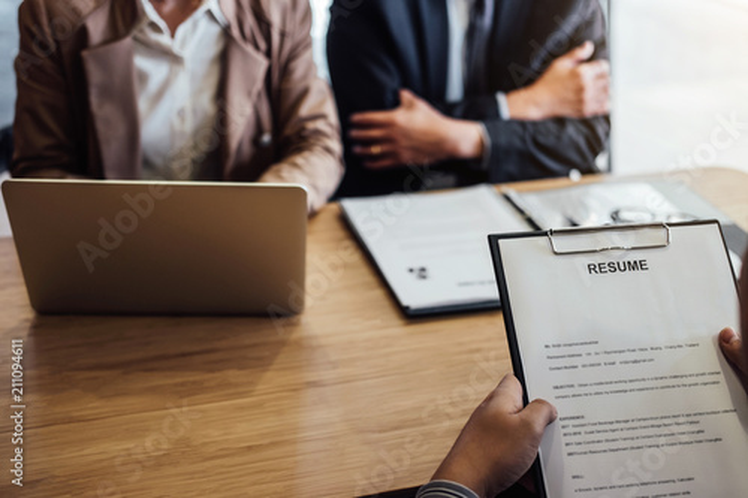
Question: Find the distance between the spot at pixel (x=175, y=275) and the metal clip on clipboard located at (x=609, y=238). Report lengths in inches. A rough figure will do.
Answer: ~17in.

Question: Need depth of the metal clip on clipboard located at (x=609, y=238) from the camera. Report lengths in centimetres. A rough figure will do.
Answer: ~110cm.

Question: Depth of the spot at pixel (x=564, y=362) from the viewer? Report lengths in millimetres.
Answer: ~1043mm.

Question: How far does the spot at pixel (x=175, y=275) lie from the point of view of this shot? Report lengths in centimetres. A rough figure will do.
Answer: ~123cm.

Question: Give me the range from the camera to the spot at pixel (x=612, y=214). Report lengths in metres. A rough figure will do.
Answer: ~1.43m.

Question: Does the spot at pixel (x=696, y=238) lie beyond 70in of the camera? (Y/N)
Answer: N.

